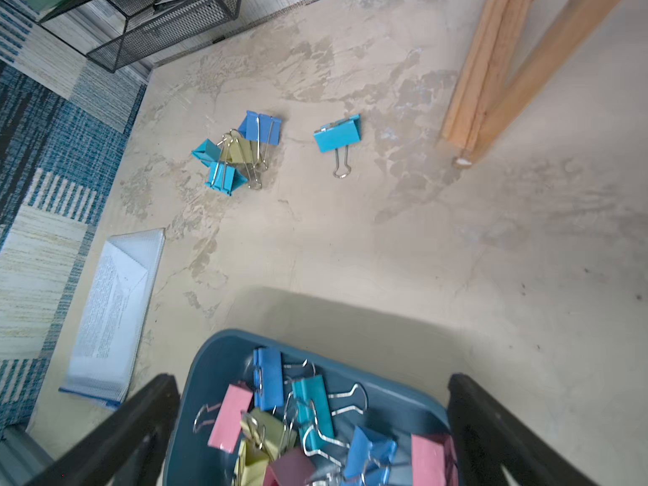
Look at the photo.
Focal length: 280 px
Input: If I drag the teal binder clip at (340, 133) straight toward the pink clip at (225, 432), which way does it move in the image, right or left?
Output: left
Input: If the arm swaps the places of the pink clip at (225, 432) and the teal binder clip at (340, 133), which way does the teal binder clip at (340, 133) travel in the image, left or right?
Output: left
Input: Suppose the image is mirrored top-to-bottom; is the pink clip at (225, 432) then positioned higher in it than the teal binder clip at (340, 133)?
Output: yes
